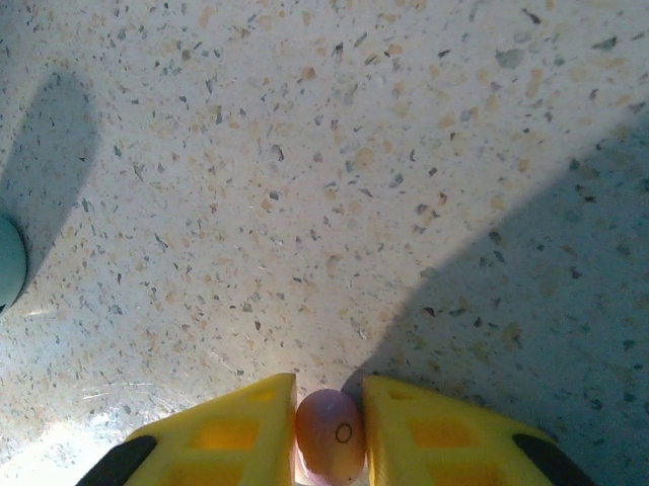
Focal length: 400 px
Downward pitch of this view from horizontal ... 60 degrees
